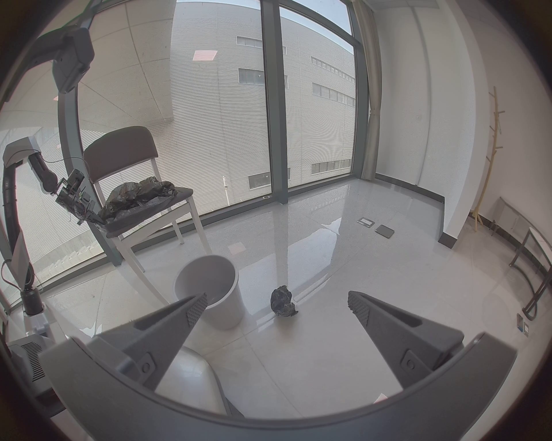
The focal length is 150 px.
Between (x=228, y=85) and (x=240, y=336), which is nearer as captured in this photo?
(x=240, y=336)

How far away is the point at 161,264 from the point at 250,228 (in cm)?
65.5

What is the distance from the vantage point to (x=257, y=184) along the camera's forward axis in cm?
135.4

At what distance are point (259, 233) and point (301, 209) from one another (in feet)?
1.566

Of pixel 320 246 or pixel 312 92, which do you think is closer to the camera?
pixel 320 246

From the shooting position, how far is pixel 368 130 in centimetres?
169.8

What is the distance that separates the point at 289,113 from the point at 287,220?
3.209 ft

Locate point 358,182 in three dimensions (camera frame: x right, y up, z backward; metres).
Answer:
(1.184, 0.545, -1.949)

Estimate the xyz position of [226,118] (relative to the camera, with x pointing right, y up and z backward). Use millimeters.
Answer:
(-372, 760, -946)

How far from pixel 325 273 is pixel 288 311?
0.321m

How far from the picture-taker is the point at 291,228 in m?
1.067

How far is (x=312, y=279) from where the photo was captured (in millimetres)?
687

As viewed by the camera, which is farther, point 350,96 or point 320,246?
point 350,96

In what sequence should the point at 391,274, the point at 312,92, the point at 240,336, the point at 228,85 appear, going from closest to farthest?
1. the point at 240,336
2. the point at 391,274
3. the point at 228,85
4. the point at 312,92

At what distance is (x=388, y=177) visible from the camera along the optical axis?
1.888 meters

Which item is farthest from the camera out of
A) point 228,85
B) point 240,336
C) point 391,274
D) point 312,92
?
point 312,92

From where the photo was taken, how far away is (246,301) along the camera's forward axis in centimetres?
60.0

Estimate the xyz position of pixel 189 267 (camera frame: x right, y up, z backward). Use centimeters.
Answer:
(-32.0, -17.6, -48.6)

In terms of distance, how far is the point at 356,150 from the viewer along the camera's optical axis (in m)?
1.946

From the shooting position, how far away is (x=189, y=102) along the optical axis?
29.67 inches

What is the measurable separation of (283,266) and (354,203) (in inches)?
41.28

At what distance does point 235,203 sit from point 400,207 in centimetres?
169.7

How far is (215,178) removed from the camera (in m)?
1.110
